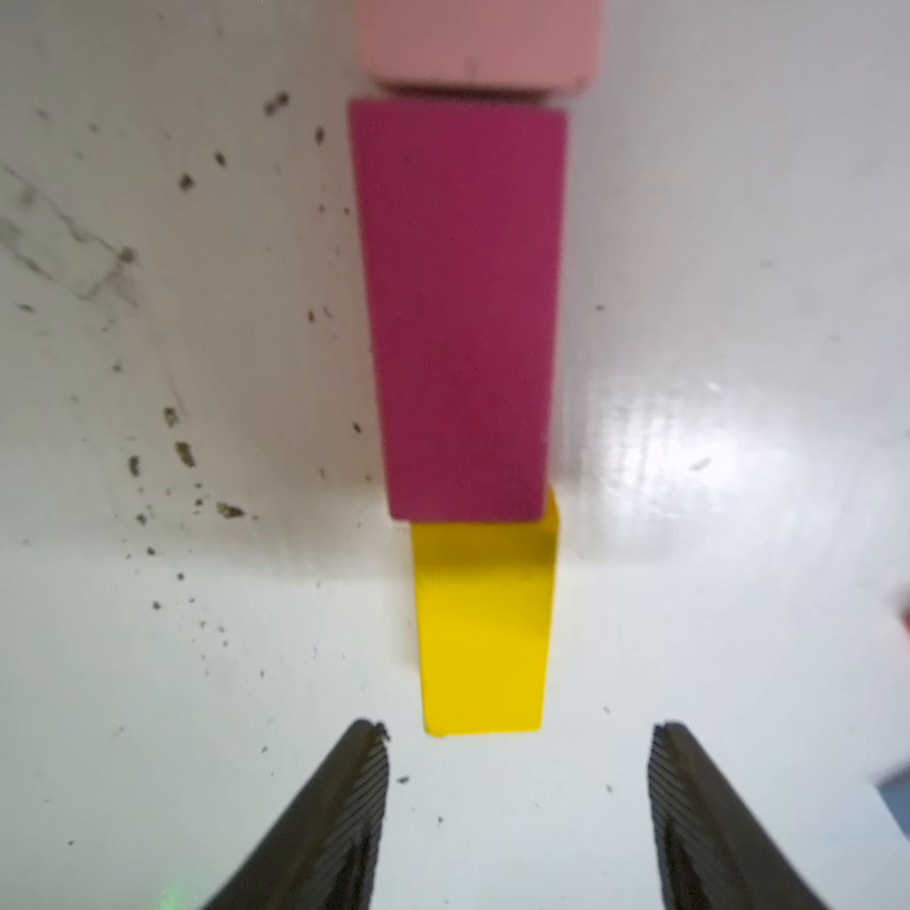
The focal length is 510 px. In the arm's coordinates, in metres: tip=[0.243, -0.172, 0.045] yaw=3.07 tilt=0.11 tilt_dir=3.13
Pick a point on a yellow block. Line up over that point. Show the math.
Yellow block: at (481, 629)
Going straight down, the gripper lands at: (511, 667)
Offset right in the picture ≈ -0.007 m
Offset up in the picture ≈ 0.012 m
Picture right, in the arm's axes = (cos(yaw), sin(yaw)) = (cos(3.07), sin(3.07)) = (-0.997, 0.072)
Picture up, in the arm's axes = (-sin(yaw), cos(yaw)) = (-0.072, -0.997)
Move = offset right · picture right + offset up · picture up = -0.007 · (-0.997, 0.072) + 0.012 · (-0.072, -0.997) = (0.006, -0.012) m
New position = tip + move = (0.243, -0.172) + (0.006, -0.012) = (0.249, -0.184) m
Distance to move = √(0.006² + (-0.012)²) = 0.013 m
Lined up to begin with (within 0.02 m)? 0.013 < 0.02, so yes
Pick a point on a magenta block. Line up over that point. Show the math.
Magenta block: at (461, 312)
Going straight down, the gripper lands at: (511, 667)
Offset right in the picture ≈ -0.007 m
Offset up in the picture ≈ 0.073 m
Picture right, in the arm's axes = (cos(yaw), sin(yaw)) = (cos(3.07), sin(3.07)) = (-0.997, 0.072)
Picture up, in the arm's axes = (-sin(yaw), cos(yaw)) = (-0.072, -0.997)
Move = offset right · picture right + offset up · picture up = -0.007 · (-0.997, 0.072) + 0.073 · (-0.072, -0.997) = (0.002, -0.073) m
New position = tip + move = (0.243, -0.172) + (0.002, -0.073) = (0.245, -0.245) m
Distance to move = √(0.002² + (-0.073)²) = 0.073 m
Lined up to begin with (within 0.02 m)? 0.073 ≥ 0.02, so no
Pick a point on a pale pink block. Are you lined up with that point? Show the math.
Pale pink block: at (476, 40)
Going straight down, the gripper lands at: (511, 667)
Offset right in the picture ≈ -0.004 m
Offset up in the picture ≈ 0.103 m
Picture right, in the arm's axes = (cos(yaw), sin(yaw)) = (cos(3.07), sin(3.07)) = (-0.997, 0.072)
Picture up, in the arm's axes = (-sin(yaw), cos(yaw)) = (-0.072, -0.997)
Move = offset right · picture right + offset up · picture up = -0.004 · (-0.997, 0.072) + 0.103 · (-0.072, -0.997) = (-0.003, -0.103) m
New position = tip + move = (0.243, -0.172) + (-0.003, -0.103) = (0.240, -0.275) m
Distance to move = √((-0.003)² + (-0.103)²) = 0.103 m
Lined up (within 0.02 m)? 0.103 ≥ 0.02, so no
